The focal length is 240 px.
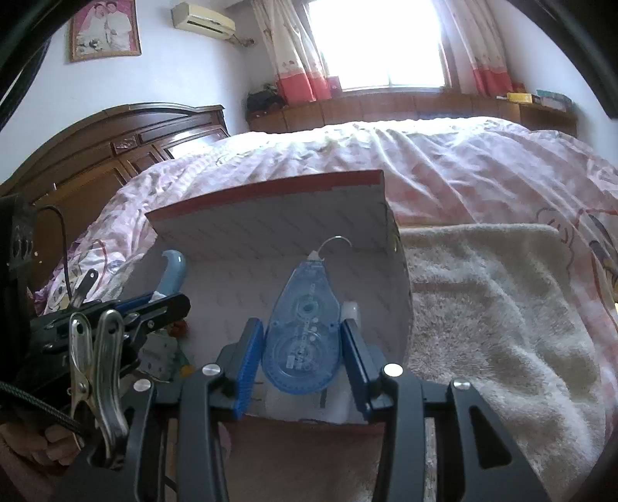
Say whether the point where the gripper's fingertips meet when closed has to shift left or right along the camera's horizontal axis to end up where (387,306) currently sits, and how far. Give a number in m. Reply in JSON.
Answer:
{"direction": "right", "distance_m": 0.069}

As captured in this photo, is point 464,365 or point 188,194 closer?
point 464,365

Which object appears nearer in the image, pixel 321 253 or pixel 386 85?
pixel 321 253

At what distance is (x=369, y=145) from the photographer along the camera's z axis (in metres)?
0.40

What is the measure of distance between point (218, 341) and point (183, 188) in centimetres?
60.8

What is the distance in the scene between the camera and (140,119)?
3.128 feet

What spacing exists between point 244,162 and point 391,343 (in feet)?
1.89

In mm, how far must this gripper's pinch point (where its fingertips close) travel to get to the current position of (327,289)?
27

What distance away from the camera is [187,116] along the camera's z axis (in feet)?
4.31

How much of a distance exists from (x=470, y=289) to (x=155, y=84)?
1850 millimetres

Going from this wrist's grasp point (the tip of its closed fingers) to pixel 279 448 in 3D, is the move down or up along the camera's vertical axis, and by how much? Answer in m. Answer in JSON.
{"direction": "down", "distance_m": 0.086}

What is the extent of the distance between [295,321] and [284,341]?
0.040 feet

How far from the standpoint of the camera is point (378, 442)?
110mm

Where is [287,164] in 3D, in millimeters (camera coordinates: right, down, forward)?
(-22, -193, 426)

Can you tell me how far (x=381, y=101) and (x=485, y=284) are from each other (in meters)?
2.25

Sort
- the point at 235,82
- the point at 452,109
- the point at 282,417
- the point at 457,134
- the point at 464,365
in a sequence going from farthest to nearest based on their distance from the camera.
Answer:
the point at 235,82
the point at 452,109
the point at 457,134
the point at 464,365
the point at 282,417

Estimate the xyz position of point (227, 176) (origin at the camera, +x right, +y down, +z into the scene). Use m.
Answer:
(-0.177, -0.218, 0.537)

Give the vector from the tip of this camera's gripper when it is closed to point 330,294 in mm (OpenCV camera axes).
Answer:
(16, -20, 0)

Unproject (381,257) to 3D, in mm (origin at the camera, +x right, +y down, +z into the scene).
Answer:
(78, -6, 214)

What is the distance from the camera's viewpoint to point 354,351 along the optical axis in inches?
3.62

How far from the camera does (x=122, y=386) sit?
0.586 ft

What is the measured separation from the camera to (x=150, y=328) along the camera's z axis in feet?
0.41

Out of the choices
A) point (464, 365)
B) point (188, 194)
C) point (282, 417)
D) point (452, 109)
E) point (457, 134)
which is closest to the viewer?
point (282, 417)

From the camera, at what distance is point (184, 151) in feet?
4.11

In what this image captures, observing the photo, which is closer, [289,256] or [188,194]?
[289,256]

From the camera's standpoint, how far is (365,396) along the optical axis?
0.07 meters

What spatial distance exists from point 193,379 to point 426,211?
28.6cm
